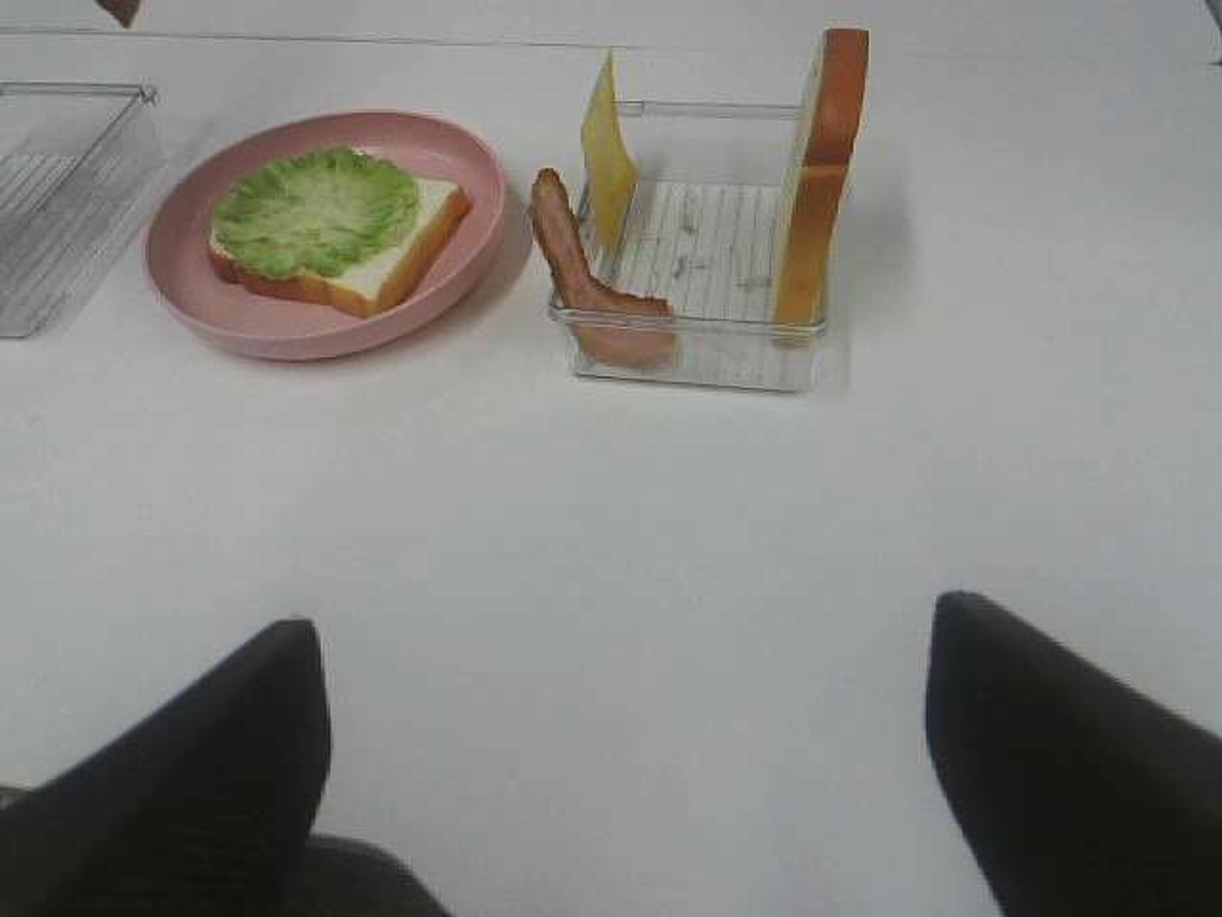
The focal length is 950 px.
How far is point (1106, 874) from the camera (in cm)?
8.3
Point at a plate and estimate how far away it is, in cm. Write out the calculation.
Location: (249, 323)
Opposite edges: (147, 272), (505, 200)
Apparent size = √((505 − 147)² + (272 − 200)²) = 365 px
Actual size ≈ 19.9 cm
Distance from the camera = focal length × actual size ÷ apparent size = 950 × 19.9 ÷ 365 = 51.8 cm
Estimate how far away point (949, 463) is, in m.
0.44
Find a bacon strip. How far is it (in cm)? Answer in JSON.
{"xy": [638, 348], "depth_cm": 46.6}
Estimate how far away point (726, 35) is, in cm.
70.7
